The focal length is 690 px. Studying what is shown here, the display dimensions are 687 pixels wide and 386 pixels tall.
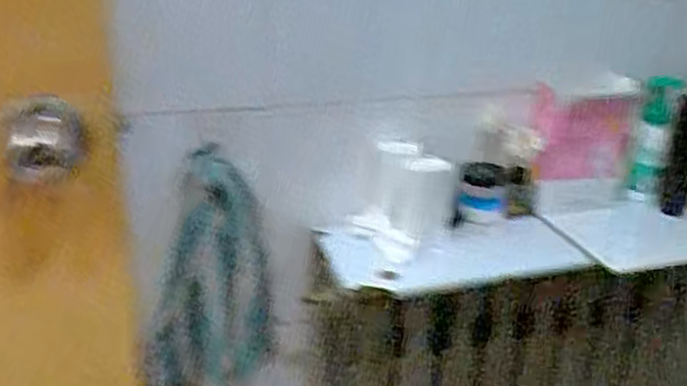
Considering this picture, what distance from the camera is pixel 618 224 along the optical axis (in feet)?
3.092

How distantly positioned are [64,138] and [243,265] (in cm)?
27.7

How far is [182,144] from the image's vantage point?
2.552 ft

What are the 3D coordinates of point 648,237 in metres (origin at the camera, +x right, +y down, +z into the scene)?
(0.423, 0.062, 0.950)

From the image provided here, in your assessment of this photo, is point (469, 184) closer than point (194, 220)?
No

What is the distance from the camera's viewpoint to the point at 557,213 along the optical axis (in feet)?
3.019

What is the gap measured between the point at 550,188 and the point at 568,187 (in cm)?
3.0

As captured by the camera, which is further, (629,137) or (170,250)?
(629,137)

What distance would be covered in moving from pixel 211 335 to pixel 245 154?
230 mm

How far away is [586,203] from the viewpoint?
0.936 m

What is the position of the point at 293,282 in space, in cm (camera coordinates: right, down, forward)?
(-6.4, 11.5, 89.2)

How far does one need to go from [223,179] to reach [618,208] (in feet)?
1.784

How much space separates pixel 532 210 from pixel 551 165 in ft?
0.212

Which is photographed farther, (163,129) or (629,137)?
(629,137)

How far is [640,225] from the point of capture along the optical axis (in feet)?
3.121

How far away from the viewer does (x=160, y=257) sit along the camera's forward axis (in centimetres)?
82.8

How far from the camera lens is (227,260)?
83.6 cm

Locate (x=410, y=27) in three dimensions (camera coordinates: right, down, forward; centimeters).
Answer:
(6.6, -16.4, 68.6)

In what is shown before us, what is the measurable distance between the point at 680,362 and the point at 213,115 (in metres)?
0.936

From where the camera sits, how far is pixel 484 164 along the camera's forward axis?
92.0 cm

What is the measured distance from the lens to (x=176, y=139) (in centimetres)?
77.3
